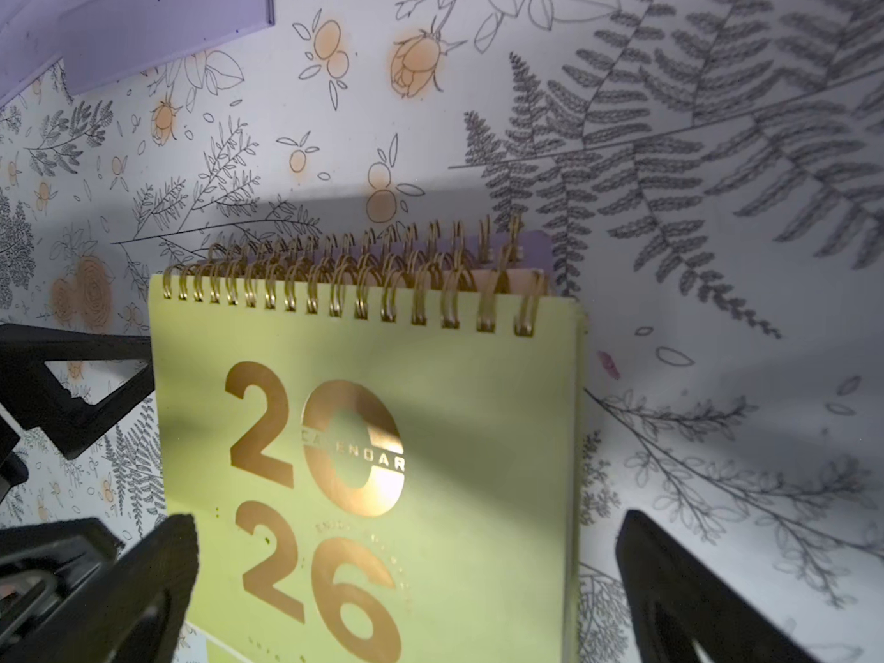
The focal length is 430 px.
### In the wrist view, how should the gripper be shifted to sit in line with the yellow-green calendar at (370, 412)? Answer in mm.
You'd go 9 mm to the left and 7 mm up.

### What is the depth gap between the gripper fingertips and the yellow-green calendar at (370, 412), along the approach direction only? Answer in mm.
Around 30 mm forward.

